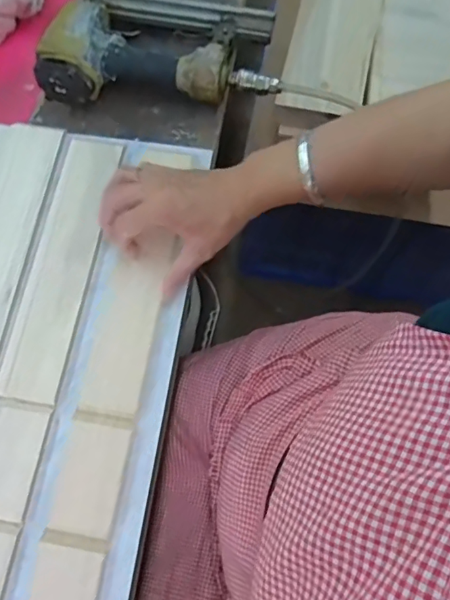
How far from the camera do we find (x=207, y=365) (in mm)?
546

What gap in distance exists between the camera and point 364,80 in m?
0.674

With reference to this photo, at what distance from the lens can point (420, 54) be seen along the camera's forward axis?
0.677 meters

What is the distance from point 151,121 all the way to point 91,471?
369 millimetres

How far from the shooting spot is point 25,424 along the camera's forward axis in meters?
0.438

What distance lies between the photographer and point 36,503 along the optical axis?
42.0cm

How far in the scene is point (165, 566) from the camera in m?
0.529

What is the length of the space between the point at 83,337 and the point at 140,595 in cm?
29.0

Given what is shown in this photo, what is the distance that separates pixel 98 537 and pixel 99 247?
0.259m

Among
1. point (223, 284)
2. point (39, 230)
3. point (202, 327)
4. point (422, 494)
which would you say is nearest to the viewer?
point (422, 494)

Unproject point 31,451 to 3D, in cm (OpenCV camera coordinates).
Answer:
(-17.0, 13.4, 43.2)

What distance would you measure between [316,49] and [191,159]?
11.96 inches

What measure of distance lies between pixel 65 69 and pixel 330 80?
35.1cm

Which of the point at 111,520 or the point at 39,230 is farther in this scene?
the point at 39,230

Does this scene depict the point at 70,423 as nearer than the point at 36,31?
Yes

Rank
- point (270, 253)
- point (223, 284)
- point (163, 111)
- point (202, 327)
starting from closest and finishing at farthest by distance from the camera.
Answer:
point (163, 111)
point (202, 327)
point (270, 253)
point (223, 284)

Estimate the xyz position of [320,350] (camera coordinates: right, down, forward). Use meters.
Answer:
(0.092, 0.049, 0.476)

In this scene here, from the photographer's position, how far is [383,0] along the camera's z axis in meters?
0.715

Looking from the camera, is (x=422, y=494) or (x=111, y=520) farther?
(x=111, y=520)

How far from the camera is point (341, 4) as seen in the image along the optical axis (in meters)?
0.715

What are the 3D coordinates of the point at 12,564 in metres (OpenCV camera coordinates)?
(-0.177, 0.219, 0.407)

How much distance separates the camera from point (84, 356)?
457mm

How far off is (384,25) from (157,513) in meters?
0.720
